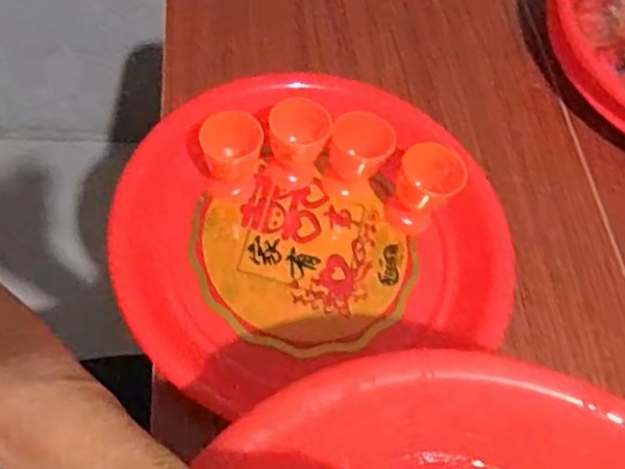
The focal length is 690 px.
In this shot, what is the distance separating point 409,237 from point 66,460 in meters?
0.289

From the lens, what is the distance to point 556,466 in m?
0.382

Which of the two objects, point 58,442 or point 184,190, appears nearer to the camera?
point 58,442

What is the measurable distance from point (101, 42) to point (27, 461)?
0.761 meters

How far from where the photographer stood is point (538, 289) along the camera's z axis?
50.0cm

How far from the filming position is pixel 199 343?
42.9 cm

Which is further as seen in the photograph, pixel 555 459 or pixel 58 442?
pixel 555 459

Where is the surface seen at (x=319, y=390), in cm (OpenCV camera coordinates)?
(0.2, 7.1, 33.5)

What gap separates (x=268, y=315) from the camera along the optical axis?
0.454 m

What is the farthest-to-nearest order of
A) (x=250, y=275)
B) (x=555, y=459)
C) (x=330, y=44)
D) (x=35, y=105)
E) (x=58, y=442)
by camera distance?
(x=35, y=105) → (x=330, y=44) → (x=250, y=275) → (x=555, y=459) → (x=58, y=442)

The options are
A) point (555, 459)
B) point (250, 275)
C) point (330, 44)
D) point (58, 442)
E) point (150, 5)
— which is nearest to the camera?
point (58, 442)

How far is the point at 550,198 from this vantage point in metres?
0.539

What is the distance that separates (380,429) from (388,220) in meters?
0.175

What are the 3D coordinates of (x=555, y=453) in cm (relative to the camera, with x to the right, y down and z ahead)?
(11.9, 10.7, 37.6)

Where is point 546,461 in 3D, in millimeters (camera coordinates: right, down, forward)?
(116, 112, 381)

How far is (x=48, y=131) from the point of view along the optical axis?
1.098 m

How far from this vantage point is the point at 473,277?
1.541 feet

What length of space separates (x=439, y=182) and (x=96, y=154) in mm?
753

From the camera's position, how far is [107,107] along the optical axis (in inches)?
41.55

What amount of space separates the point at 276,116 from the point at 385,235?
0.113m

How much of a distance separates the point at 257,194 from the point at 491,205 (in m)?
0.158

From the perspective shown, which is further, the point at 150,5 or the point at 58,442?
the point at 150,5

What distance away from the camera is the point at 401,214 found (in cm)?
50.1
